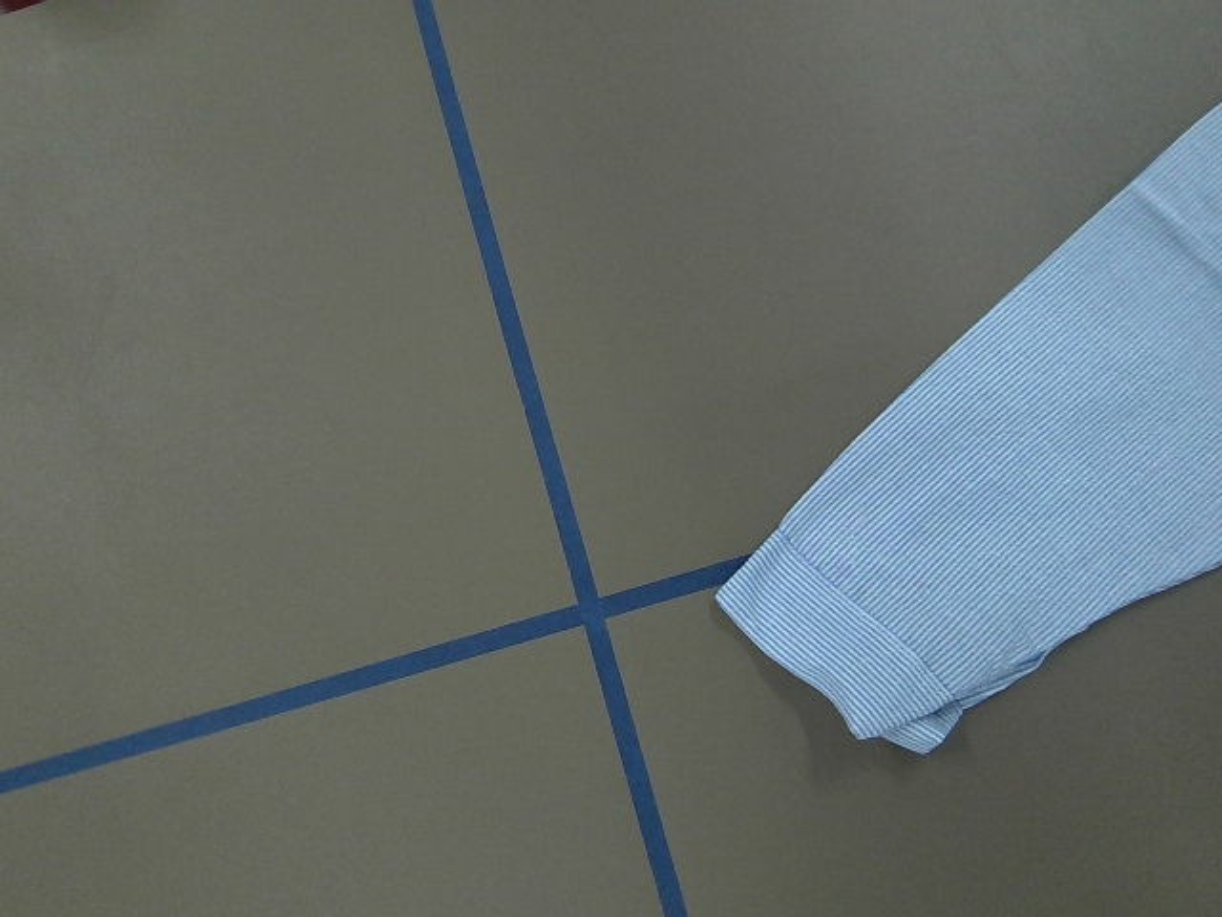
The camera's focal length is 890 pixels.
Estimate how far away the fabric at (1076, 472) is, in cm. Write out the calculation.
Actual size ~ 14.5 cm
Edge pixels: (958, 343), (1176, 581)
Apparent size = sqrt((1176 - 958)**2 + (581 - 343)**2) = 323 px
Distance = focal length * actual size / apparent size = 890 * 14.5 / 323 = 40.0 cm
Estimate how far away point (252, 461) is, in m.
0.432
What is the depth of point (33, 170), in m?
0.464
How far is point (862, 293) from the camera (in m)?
0.432
